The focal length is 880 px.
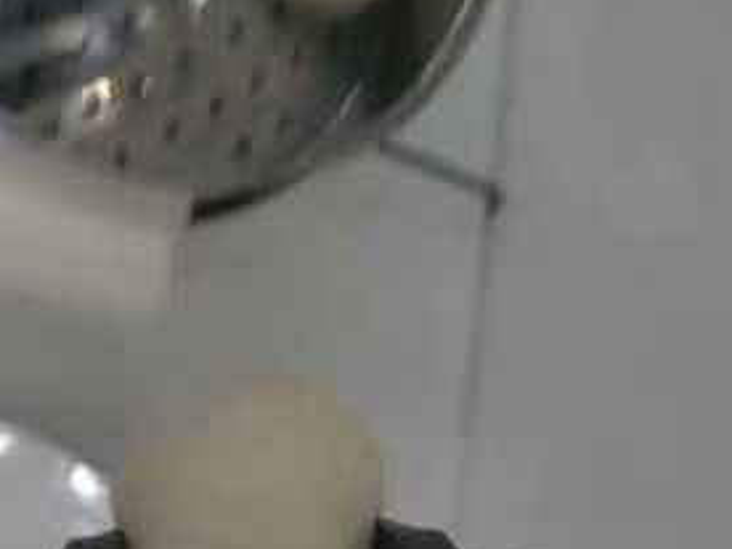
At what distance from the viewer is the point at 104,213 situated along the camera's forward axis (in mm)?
287

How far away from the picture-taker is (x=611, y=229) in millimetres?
570

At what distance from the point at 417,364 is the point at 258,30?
270mm

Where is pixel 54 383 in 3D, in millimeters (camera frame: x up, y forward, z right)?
(-59, 459, -171)

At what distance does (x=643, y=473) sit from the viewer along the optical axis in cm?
49.5

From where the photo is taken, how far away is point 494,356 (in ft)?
2.039

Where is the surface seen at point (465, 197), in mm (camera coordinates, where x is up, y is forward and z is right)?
(52, 633, 66)

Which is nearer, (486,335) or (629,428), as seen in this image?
(629,428)

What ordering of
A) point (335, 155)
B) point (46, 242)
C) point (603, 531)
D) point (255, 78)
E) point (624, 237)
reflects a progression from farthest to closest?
point (624, 237), point (603, 531), point (255, 78), point (335, 155), point (46, 242)

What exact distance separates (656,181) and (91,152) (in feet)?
1.156

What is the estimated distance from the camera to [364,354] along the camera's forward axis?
0.571 m

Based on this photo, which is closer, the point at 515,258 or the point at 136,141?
the point at 136,141

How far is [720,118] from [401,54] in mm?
243

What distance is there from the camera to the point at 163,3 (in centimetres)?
37.1

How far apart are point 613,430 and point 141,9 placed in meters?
0.343

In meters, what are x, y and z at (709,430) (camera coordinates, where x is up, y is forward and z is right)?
(-0.081, 0.473, 0.172)

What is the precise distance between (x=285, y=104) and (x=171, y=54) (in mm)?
55

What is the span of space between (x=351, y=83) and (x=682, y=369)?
241mm

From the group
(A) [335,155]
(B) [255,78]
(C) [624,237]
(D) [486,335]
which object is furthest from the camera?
(D) [486,335]

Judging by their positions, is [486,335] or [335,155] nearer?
[335,155]

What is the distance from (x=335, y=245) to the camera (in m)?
0.570

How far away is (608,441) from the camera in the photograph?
52.1cm

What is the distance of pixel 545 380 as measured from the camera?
1.886 feet
